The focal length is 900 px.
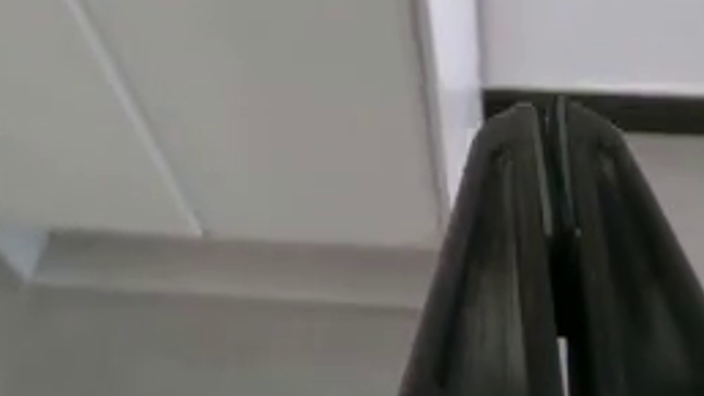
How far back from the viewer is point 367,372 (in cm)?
106.3

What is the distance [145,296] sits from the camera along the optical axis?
115.8 centimetres

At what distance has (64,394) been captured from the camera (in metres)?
1.11

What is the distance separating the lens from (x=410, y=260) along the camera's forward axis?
1117 mm

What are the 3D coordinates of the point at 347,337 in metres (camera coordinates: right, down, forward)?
(-0.001, 0.167, 1.089)

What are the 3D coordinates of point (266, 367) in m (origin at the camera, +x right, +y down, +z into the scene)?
(-0.097, 0.200, 1.086)

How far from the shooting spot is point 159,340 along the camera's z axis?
3.697 feet

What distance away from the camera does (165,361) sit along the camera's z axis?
3.647 ft

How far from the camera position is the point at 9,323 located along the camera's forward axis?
46.11 inches

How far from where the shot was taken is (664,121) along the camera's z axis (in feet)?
3.82

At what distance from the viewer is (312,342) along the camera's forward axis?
1092 mm
